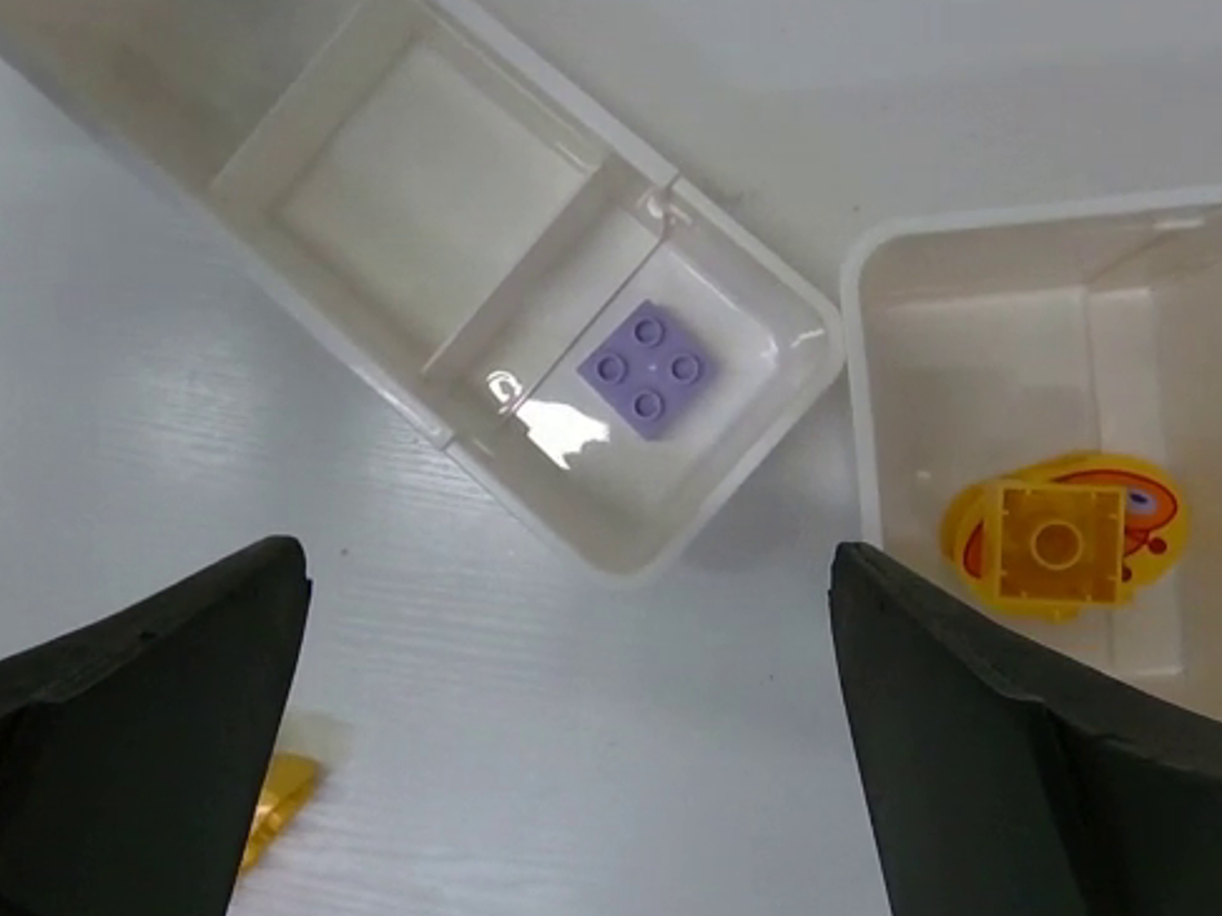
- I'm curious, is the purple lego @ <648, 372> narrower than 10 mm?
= Nope.
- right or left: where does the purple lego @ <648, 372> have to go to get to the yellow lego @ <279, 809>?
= left
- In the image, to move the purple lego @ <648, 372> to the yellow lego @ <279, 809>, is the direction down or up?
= down
